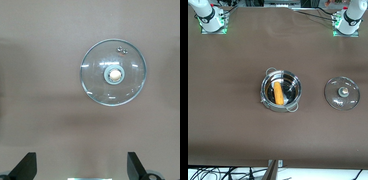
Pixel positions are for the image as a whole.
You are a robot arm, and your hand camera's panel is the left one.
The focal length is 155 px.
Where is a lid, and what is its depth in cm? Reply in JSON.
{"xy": [113, 72], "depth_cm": 52.2}
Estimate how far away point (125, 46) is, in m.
0.53
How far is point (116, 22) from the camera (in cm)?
51.5
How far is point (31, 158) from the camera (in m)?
0.14
